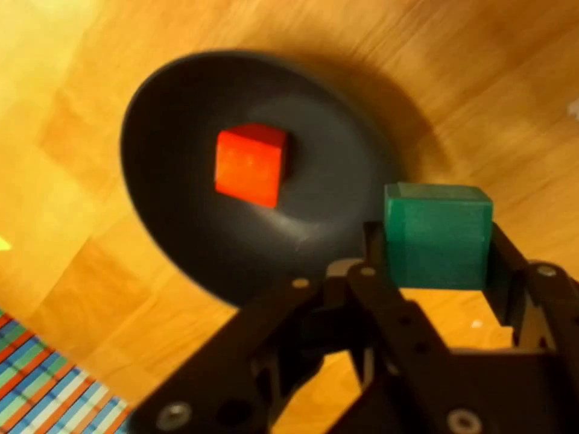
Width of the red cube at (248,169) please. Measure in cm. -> 4.6
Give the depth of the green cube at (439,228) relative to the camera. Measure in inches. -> 5.9
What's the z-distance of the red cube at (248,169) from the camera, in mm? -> 290
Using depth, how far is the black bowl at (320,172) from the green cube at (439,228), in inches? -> 6.6
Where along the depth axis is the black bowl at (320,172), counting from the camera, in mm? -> 306
